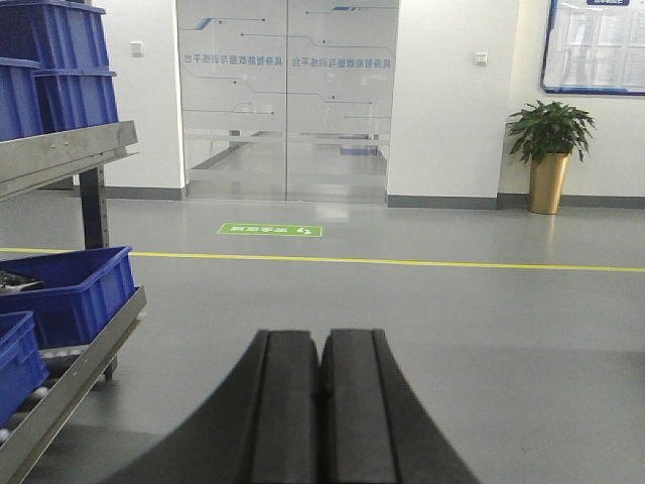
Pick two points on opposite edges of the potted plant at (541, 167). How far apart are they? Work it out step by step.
Actual size ≈ 89.1 cm
Endpoints: (531, 210), (557, 102)
Size in pixels = √((557 − 531)² + (210 − 102)²) = 111 px
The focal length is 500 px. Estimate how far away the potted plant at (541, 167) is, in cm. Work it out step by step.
Depth = focal length × actual size / size in pixels = 500 × 89.1 / 111 = 401.4 cm
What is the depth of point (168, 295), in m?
2.406
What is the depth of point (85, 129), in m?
1.198
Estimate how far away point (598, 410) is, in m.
1.616
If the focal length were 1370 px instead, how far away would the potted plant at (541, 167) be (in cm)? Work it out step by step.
Depth = focal length × actual size / size in pixels = 1370 × 89.1 / 111 = 1099.7 cm
